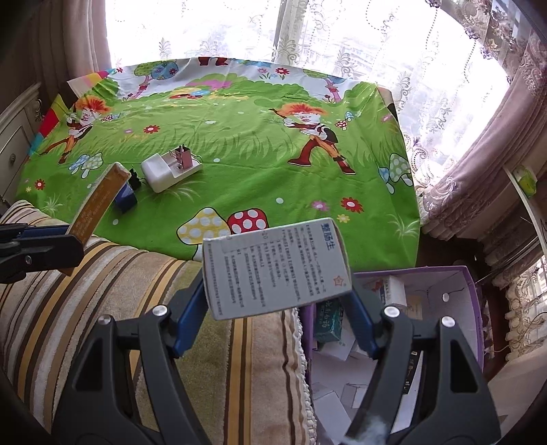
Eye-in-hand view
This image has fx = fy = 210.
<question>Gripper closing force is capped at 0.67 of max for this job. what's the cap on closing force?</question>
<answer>Closing force is capped at 0.67 of max.</answer>
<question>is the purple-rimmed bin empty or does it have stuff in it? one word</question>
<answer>Filled</answer>
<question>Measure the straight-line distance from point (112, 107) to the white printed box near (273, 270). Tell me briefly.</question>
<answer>approx 66.6 centimeters</answer>
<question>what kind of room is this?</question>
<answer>A bedroom, by the look of it</answer>
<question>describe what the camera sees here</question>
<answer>A black gripper holds a white printed box in front of a bed with a striped cover and a green cartoon cloth, with a purple-rimmed bin of items to the right and another black gripper at the left edge.</answer>
